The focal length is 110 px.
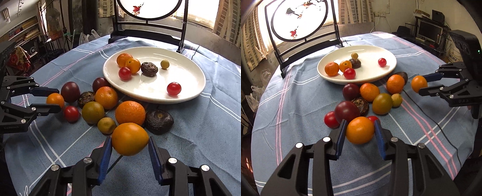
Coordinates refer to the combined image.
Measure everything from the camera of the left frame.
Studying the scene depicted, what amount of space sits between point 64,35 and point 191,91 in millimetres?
1979

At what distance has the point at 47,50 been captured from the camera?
2.91m

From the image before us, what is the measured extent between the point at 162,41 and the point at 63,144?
0.51m

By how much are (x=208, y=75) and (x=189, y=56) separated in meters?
0.14

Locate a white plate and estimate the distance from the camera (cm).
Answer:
[194,94], 17.5 cm

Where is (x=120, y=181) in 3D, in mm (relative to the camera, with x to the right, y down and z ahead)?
(-2, 107, 116)

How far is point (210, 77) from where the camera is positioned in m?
0.27

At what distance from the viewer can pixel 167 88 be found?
21.2 cm

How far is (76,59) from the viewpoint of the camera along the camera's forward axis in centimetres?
41.4

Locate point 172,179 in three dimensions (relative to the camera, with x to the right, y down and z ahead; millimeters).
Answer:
(33, 52, 53)

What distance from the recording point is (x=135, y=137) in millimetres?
104

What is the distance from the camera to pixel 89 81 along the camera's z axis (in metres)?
0.28

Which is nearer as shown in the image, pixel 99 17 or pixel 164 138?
pixel 164 138

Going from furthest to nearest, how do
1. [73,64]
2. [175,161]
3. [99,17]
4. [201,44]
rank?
[99,17]
[201,44]
[73,64]
[175,161]

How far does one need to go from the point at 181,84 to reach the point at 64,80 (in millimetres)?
312

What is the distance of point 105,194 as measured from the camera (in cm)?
10.2

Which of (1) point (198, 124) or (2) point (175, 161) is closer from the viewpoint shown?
(2) point (175, 161)

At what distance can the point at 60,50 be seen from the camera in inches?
100.40

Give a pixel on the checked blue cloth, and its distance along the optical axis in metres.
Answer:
(212, 141), 0.134 metres
